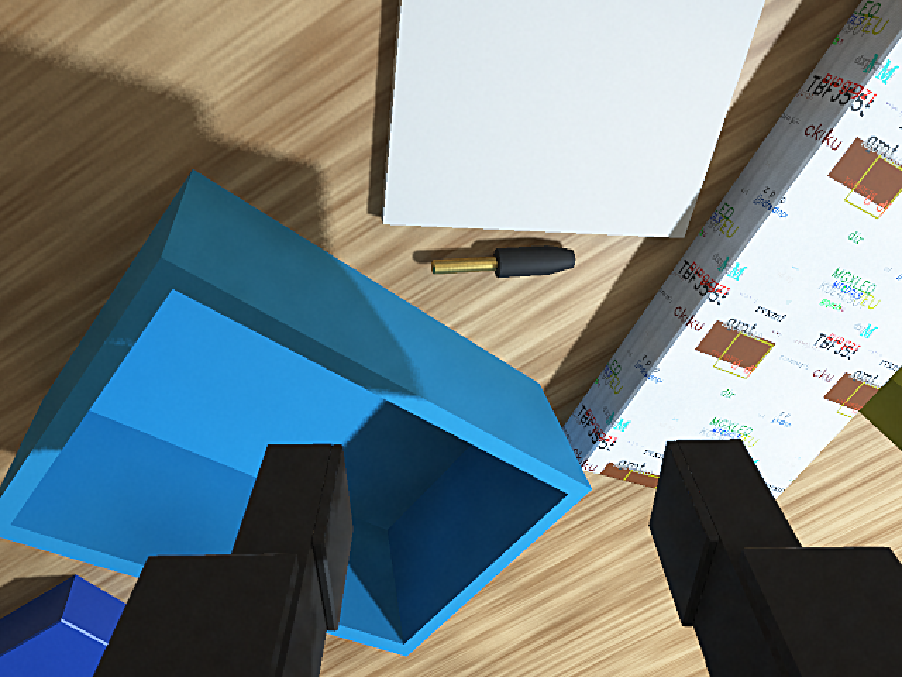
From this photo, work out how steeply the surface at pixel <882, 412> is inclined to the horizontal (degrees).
approx. 90°
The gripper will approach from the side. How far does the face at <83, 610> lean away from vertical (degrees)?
approx. 0°
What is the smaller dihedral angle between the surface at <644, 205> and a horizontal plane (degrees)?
approx. 0°
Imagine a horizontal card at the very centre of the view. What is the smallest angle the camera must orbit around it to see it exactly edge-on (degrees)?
approx. 55°
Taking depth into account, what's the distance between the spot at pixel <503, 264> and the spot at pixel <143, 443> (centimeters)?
approx. 11 cm
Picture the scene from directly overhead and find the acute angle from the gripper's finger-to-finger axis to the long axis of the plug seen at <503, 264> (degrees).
approx. 2°
